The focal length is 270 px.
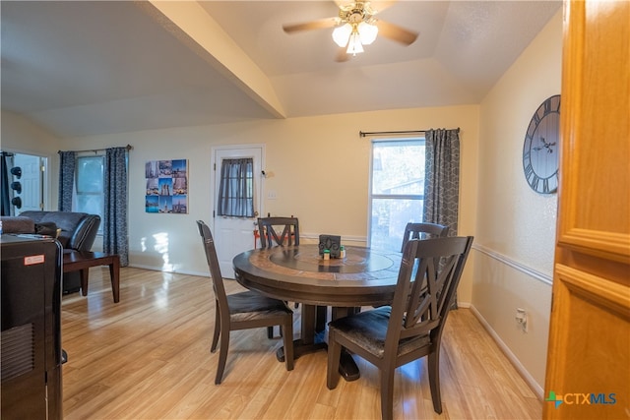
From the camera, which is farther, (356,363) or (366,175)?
(366,175)

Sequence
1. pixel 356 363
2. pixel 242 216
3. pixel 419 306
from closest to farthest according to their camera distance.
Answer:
pixel 419 306 < pixel 356 363 < pixel 242 216

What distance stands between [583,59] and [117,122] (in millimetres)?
5651

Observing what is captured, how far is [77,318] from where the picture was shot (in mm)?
2613

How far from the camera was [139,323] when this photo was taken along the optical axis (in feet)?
8.35

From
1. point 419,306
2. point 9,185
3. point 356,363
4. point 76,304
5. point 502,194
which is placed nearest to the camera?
point 419,306

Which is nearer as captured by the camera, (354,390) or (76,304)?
(354,390)

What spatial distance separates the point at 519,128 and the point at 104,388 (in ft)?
11.4

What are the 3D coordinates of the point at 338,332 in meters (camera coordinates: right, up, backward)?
(0.14, -0.73, -1.58)

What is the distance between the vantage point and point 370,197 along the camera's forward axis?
351 centimetres

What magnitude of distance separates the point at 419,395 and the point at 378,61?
2.98 m

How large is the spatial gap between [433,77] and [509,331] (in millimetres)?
2547

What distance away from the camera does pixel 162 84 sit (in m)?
3.40

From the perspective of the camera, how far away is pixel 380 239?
3525mm

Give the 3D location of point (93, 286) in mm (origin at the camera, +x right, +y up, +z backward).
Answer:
(-2996, -1036, -3584)

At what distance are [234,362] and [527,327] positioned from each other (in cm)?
209

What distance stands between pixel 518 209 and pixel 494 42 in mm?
1351

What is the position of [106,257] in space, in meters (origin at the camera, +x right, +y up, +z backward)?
(-2.32, -0.53, -2.96)

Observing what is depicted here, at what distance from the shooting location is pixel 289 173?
3.80 meters

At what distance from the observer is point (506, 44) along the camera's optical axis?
2.09 meters

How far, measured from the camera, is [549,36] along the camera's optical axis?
172 centimetres

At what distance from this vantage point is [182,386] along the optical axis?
168cm

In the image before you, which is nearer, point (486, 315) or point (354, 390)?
point (354, 390)
